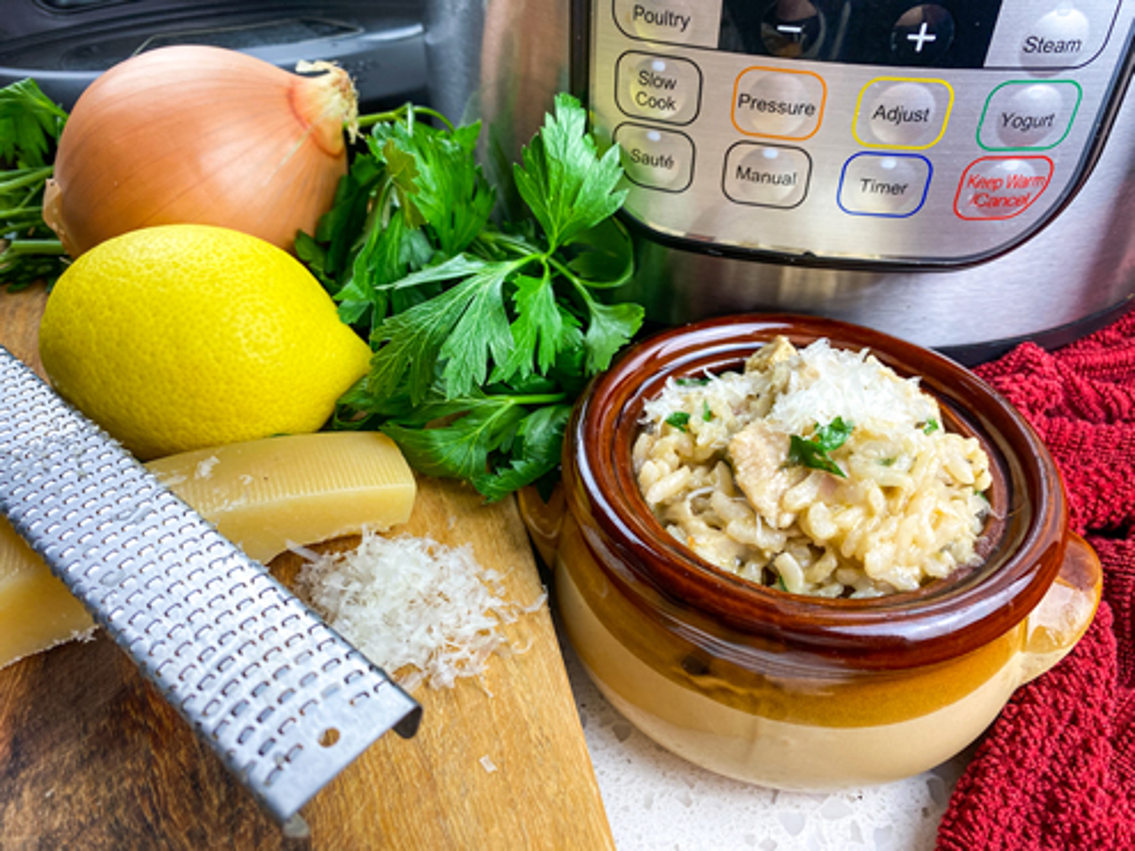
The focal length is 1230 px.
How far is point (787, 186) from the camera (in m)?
0.340
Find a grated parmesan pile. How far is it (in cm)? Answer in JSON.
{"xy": [413, 606], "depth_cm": 32.8}
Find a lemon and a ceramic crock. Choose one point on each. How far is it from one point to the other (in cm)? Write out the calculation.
Lemon: pixel (196, 340), depth ≈ 34.5 cm
Ceramic crock: pixel (805, 647), depth ≈ 27.4 cm
Difference across the image ≈ 17.4 cm
Depth difference = 34.5 − 27.4 = 7.1 cm
Total distance = √(difference across the image² + depth difference²) = √(17.4² + 7.1²) = 18.8 cm
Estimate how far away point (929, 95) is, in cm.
31.9
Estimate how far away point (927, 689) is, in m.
0.288
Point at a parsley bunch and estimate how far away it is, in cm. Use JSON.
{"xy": [475, 292], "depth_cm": 34.4}
